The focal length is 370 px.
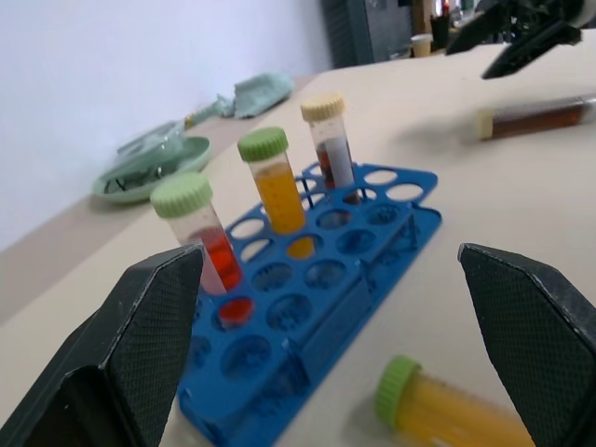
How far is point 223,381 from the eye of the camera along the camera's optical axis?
0.185m

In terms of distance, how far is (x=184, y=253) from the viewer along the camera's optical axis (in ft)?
0.283

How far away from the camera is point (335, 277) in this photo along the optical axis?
0.231 meters

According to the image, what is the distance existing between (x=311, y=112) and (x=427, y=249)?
0.458 feet

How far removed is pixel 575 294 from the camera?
0.218ft

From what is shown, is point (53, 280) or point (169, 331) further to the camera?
point (53, 280)

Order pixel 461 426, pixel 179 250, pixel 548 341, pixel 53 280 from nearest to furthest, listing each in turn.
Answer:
pixel 548 341
pixel 179 250
pixel 461 426
pixel 53 280

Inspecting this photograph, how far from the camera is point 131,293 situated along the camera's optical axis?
0.067 meters

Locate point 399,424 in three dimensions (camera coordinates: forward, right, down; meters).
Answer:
(0.173, 0.048, 0.093)

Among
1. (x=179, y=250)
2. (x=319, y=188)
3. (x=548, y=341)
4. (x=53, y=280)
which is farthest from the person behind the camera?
(x=53, y=280)

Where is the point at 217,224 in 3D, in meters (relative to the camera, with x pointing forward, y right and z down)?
(0.225, -0.049, -0.002)

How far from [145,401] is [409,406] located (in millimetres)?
143

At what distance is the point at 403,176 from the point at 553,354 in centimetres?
25.1

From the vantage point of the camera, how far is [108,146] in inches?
25.56

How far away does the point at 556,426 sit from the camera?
6.5cm

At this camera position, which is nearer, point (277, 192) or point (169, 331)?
point (169, 331)

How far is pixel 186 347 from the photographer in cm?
8.5

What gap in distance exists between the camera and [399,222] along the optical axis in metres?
0.254

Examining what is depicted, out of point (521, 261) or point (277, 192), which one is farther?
point (277, 192)

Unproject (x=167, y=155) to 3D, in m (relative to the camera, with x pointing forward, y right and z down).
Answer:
(0.554, -0.198, -0.111)

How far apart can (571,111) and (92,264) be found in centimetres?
55.0

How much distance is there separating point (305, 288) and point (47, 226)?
51.6 centimetres

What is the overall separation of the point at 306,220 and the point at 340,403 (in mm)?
133
